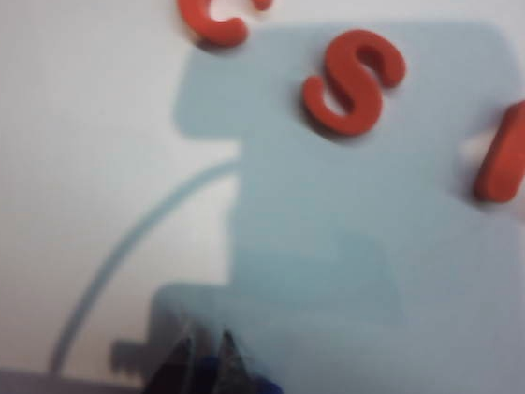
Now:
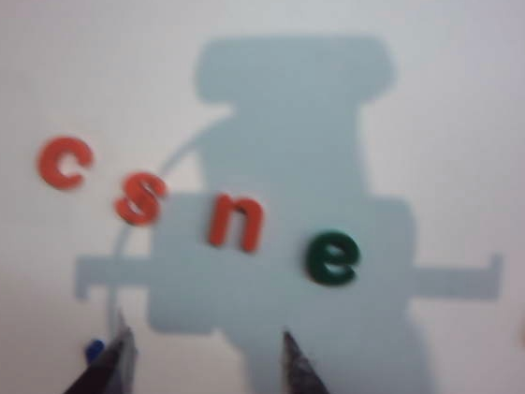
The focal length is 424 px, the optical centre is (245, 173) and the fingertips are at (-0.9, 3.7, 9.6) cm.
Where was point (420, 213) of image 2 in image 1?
out of view
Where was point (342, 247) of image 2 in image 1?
out of view
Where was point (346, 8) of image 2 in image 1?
out of view
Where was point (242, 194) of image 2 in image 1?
out of view
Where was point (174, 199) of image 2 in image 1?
[410, 94]
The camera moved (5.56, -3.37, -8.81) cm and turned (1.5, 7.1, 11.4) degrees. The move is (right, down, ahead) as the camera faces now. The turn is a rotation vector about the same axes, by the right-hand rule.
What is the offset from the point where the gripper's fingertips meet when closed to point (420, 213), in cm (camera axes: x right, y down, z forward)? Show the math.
Same point in image 1: out of view, so can't triangulate
Depth by eye ≈ 18.6 cm
Right of the camera = (x - centre x) × depth / focal length = (420 - 245) × 18.6 / 424 = 7.7 cm
Down from the camera = (y - centre y) × depth / focal length = (213 - 173) × 18.6 / 424 = 1.8 cm
Offset = (right, down, depth) - fingertips = (7.7, 1.8, 18.6) - (-0.9, 3.7, 9.6) = (8.6, -1.9, 9.0) cm
If I closed now, would that point be between the fingertips? no
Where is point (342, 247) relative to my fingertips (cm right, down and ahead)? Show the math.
Same point in image 1: out of view, so can't triangulate
Depth by eye ≈ 18.5 cm
Right of the camera = (x - centre x) × depth / focal length = (342 - 245) × 18.5 / 424 = 4.2 cm
Down from the camera = (y - centre y) × depth / focal length = (247 - 173) × 18.5 / 424 = 3.2 cm
Offset = (right, down, depth) - fingertips = (4.2, 3.2, 18.5) - (-0.9, 3.7, 9.6) = (5.1, -0.5, 8.9) cm
If I closed now, would that point be between the fingertips? no
